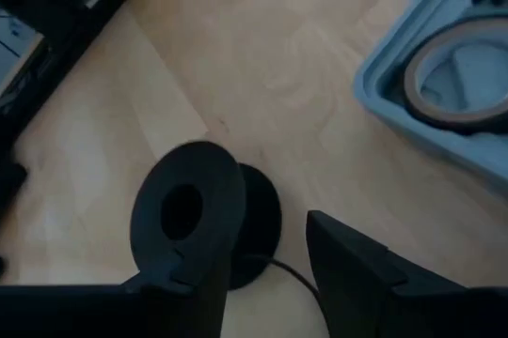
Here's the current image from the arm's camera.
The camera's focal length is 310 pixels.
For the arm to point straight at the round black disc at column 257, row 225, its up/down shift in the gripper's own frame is 1 centimeter down.
